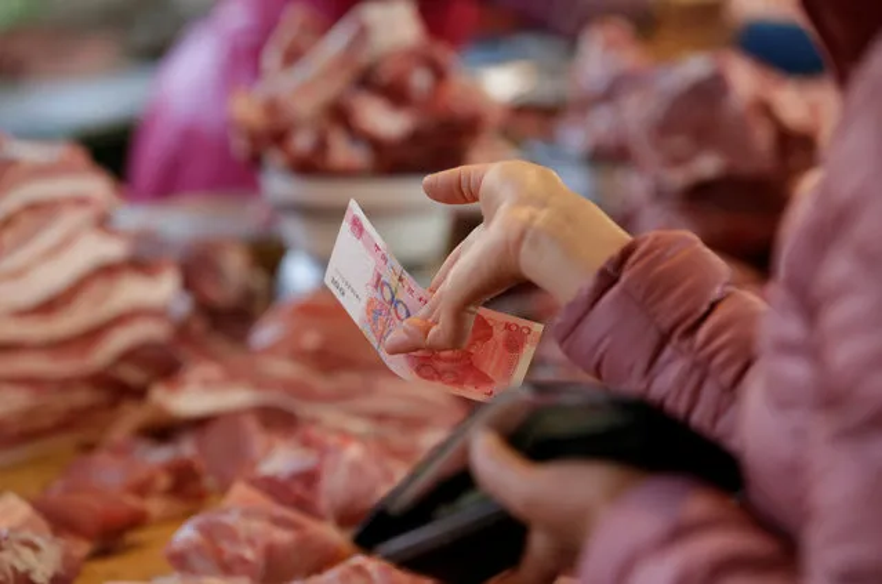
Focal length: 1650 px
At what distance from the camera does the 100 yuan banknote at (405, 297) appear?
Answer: 97.4cm.
